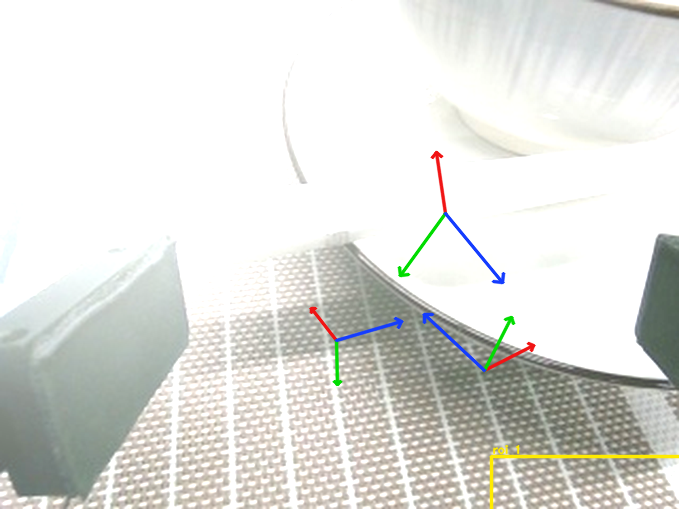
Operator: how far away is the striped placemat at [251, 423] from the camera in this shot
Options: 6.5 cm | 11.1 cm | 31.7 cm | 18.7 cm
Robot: 11.1 cm
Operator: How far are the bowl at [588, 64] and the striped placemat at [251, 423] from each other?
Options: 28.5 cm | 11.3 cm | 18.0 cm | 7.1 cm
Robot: 11.3 cm
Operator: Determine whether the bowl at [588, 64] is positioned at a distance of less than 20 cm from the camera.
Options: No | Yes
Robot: Yes
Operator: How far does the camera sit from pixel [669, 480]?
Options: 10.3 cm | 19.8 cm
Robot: 10.3 cm
